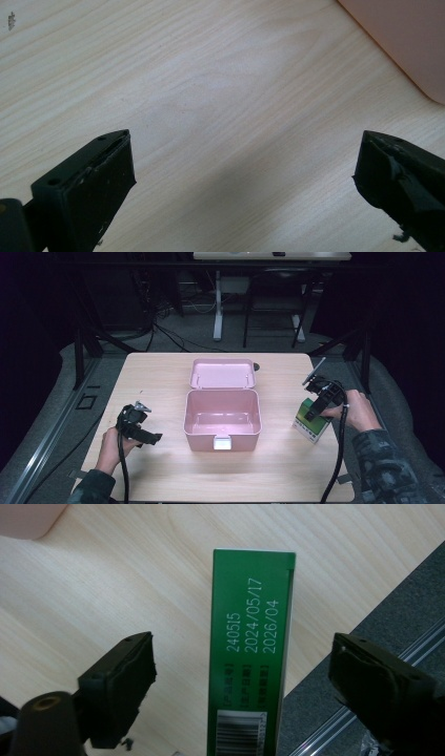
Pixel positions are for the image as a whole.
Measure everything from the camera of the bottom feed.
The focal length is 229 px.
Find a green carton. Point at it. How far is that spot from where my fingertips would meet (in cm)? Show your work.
Where the fingertips would meet: at (240, 643), depth ≈ 11.2 cm
Green carton: at (251, 656), depth ≈ 8.2 cm
Ahead = object depth − fingertip depth = 8.2 − 11.2 = -3.0 cm
Right of the fingertips ≈ 0.2 cm
Down from the fingertips ≈ 0.3 cm
Straight-line distance = √(ahead² + right² + down²) = √((-3.0)² + 0.2² + 0.3²) = 3.0 cm
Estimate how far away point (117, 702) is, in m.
0.07
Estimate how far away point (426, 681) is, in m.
0.06
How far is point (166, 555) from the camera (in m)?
0.21
